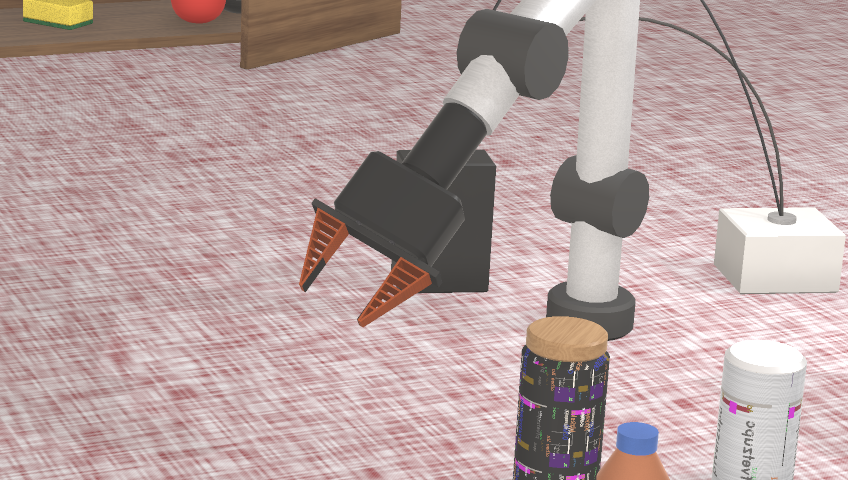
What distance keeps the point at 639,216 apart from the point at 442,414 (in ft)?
1.030

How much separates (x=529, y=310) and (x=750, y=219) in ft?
0.899

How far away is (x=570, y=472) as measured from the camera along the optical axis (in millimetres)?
1667

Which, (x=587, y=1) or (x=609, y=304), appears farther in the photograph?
(x=609, y=304)

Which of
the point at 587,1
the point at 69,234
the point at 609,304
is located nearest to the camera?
the point at 587,1

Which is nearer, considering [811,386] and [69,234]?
[811,386]

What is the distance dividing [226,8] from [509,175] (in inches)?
32.19

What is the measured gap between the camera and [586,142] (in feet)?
6.550

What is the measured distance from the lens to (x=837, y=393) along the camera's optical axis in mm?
1947

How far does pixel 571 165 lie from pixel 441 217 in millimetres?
329

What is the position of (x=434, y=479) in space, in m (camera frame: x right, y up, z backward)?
(0.009, -0.197, -1.730)

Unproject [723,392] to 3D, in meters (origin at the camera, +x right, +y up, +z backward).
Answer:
(0.242, -0.123, -1.705)

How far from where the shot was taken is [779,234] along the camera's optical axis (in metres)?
2.172

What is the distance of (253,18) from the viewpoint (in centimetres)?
293.2

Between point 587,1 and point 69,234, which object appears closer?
point 587,1

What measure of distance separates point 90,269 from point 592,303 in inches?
20.47

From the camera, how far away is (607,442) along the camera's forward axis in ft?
5.961

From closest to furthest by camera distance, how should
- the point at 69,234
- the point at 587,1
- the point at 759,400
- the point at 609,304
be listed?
the point at 759,400 < the point at 587,1 < the point at 609,304 < the point at 69,234

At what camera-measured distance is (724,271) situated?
2232mm

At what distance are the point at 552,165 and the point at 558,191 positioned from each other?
0.572 m

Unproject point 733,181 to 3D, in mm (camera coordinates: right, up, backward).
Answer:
(377, 71, -2566)

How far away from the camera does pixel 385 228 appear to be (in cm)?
173.0

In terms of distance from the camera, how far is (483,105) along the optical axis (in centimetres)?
176.5
